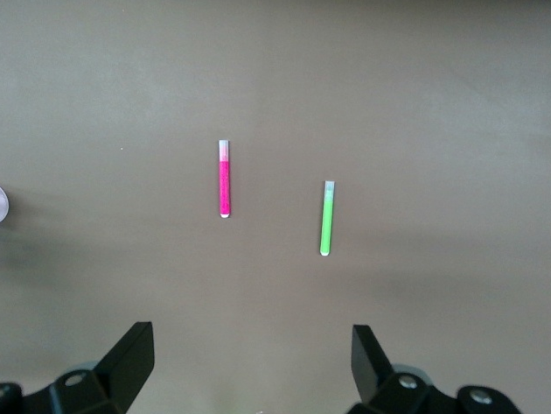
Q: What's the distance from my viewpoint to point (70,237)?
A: 61.2 centimeters, roughly.
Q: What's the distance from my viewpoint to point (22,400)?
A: 10.3 centimeters, roughly.
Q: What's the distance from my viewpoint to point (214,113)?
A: 57.4 centimeters, roughly.
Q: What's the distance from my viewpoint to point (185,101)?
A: 57.1 centimeters, roughly.
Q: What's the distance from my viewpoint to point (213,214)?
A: 60.2 centimeters, roughly.
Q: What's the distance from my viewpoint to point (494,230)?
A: 59.9 centimeters, roughly.
